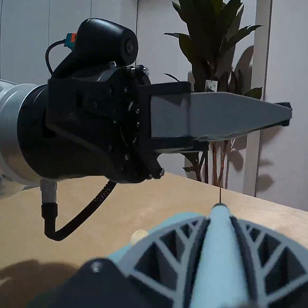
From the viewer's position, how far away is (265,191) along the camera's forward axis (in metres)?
1.642

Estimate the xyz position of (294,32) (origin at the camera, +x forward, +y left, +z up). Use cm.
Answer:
(133.8, -80.5, 74.0)

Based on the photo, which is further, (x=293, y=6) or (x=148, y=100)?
(x=293, y=6)

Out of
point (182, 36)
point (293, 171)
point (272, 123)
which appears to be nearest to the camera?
point (272, 123)

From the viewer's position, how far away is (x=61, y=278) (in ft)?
0.966

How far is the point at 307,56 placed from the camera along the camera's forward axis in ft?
4.271

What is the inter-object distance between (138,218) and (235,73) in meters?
1.290

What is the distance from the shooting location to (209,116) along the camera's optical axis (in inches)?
5.76

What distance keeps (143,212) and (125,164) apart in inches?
11.51

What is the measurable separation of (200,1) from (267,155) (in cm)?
101.6

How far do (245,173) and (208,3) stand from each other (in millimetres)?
1010

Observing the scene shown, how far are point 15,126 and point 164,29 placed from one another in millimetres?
2154

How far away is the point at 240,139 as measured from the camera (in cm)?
153.3

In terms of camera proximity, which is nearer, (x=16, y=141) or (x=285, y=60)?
(x=16, y=141)

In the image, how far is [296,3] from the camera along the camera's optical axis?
129.9 centimetres

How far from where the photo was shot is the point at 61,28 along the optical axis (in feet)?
7.654

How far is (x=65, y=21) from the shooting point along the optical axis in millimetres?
2341

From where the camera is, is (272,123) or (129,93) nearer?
(272,123)

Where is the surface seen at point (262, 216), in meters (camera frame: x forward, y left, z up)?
(0.406, -0.177, -0.107)

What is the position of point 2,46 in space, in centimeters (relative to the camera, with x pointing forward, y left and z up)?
(206.5, 122.4, 84.0)

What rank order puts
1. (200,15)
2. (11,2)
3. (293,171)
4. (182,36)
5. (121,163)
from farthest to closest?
(11,2) > (293,171) > (182,36) > (200,15) > (121,163)

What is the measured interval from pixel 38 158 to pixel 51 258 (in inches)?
7.97

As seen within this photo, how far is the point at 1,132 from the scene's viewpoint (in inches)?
7.44
